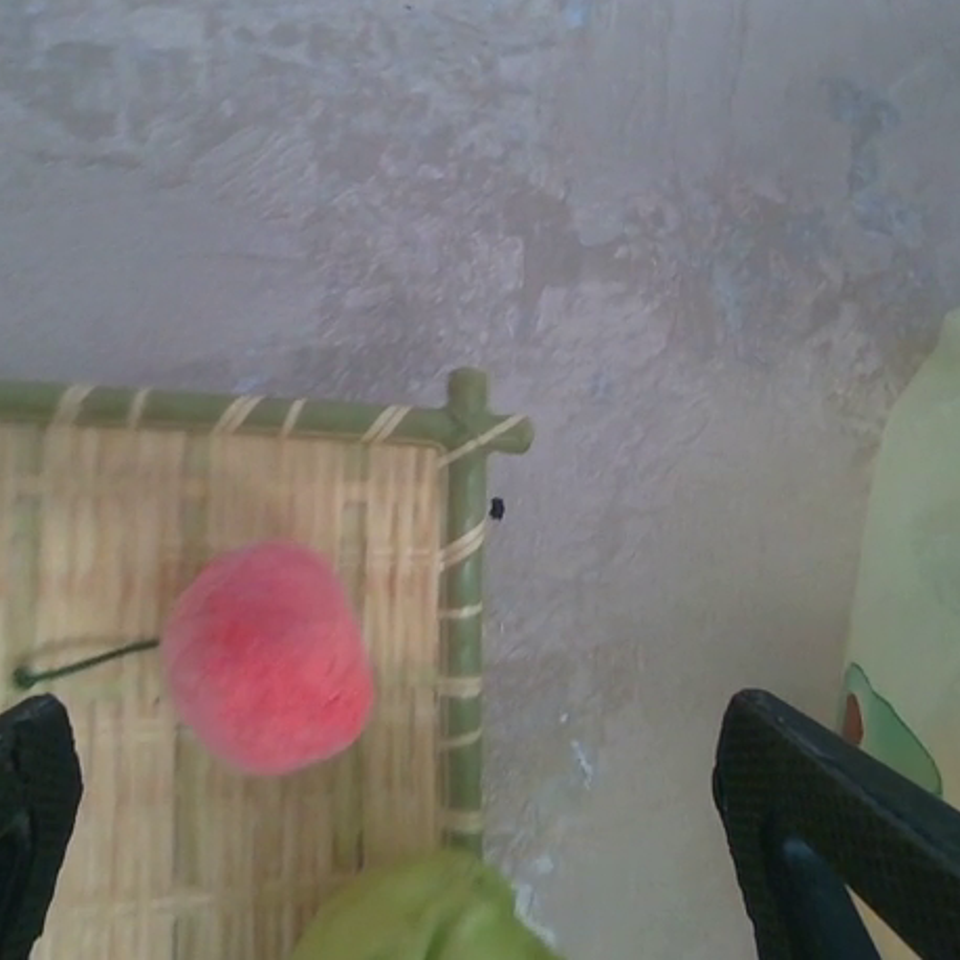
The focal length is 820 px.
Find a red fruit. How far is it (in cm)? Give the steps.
Location: (265, 652)
Endpoints: (170, 614), (258, 773)
Size in pixels = √((258 − 170)² + (773 − 614)²) = 182 px
Real size ≈ 3.2 cm
Distance from the camera = focal length × real size ÷ size in pixels = 820 × 3.2 ÷ 182 = 14.4 cm
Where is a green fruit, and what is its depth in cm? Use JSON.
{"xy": [416, 917], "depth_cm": 13.1}
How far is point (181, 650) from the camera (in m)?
0.14
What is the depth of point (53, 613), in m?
0.17
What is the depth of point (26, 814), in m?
0.09
